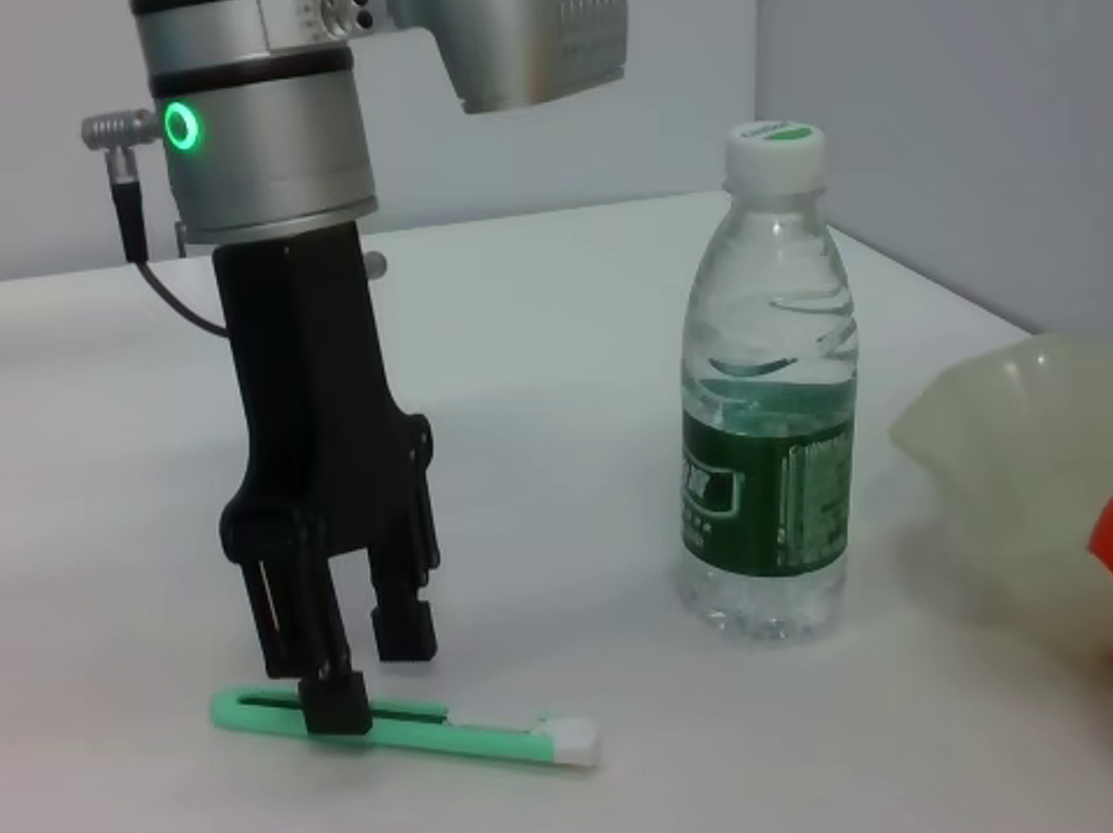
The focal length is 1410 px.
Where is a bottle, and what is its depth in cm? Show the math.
Pixel: (769, 389)
Opposite edges: (759, 636), (778, 122)
Size in pixels = sqrt((778 - 759)^2 + (636 - 122)^2) = 514 px
Physical size: about 18.0 cm
Distance from the camera = focal length * physical size / size in pixels = 1410 * 18.0 / 514 = 49.4 cm
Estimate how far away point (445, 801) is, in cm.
42.6
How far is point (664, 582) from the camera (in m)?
0.539
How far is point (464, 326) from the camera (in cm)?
78.9
